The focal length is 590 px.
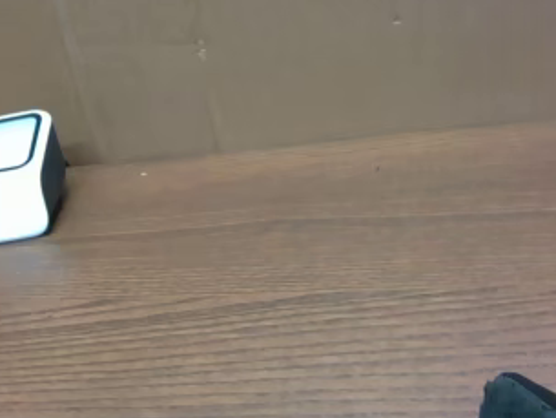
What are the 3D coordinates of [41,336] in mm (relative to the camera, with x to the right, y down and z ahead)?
(-171, 93, 413)

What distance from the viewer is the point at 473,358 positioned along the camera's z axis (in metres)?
0.350

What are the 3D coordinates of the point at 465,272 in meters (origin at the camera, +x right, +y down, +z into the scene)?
(0.124, 0.042, 0.418)

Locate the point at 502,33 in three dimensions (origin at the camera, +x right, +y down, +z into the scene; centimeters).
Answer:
(20.6, -16.4, 57.4)

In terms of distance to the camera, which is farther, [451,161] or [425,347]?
[451,161]

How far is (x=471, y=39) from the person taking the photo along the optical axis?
1.902 feet

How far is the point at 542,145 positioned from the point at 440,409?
332 mm

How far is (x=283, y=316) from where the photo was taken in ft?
1.318

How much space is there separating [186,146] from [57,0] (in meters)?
0.211

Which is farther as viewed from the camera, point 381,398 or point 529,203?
point 529,203

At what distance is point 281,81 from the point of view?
24.31 inches

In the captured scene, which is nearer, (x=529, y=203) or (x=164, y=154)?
(x=529, y=203)

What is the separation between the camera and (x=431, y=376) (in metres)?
0.342

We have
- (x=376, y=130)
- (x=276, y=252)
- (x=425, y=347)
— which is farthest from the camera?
(x=376, y=130)

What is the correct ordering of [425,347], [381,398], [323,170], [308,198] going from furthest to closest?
[323,170], [308,198], [425,347], [381,398]

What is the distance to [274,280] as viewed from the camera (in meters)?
0.439

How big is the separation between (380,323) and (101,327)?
0.192 metres

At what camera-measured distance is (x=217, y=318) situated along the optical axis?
16.06 inches

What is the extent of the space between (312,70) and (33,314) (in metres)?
0.358

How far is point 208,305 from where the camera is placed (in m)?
0.422

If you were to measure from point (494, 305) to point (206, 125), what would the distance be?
0.372 m

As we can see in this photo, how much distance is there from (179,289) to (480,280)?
0.687 ft

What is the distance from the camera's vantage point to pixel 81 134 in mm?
675
